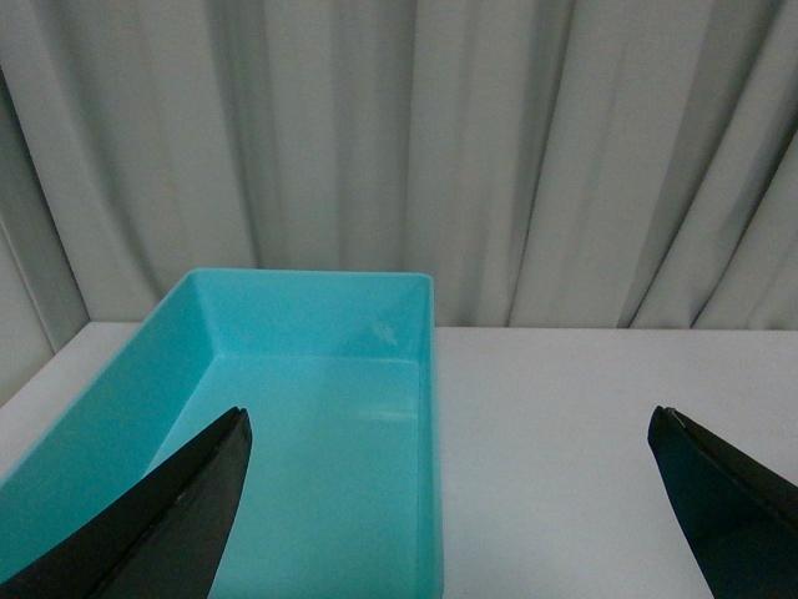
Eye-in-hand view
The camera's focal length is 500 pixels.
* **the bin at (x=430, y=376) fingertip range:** 10 inches
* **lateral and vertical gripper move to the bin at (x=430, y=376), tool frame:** 1 inch right / 6 inches down
